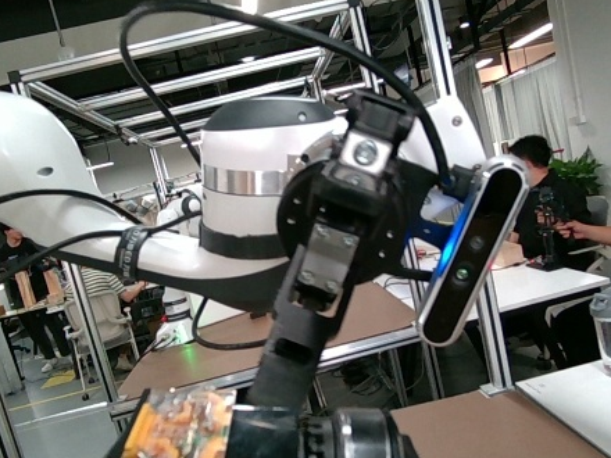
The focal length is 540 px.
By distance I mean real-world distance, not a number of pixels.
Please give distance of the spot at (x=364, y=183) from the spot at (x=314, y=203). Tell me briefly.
About 2.6 cm.

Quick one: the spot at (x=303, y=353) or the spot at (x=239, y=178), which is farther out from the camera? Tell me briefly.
That would be the spot at (x=239, y=178).

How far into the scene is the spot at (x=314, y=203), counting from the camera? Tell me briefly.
Looks like 24.7 cm.

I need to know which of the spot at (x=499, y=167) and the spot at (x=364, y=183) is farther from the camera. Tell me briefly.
The spot at (x=499, y=167) sits farther back.

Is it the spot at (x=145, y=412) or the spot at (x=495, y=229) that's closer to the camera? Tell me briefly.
The nearer one is the spot at (x=145, y=412).

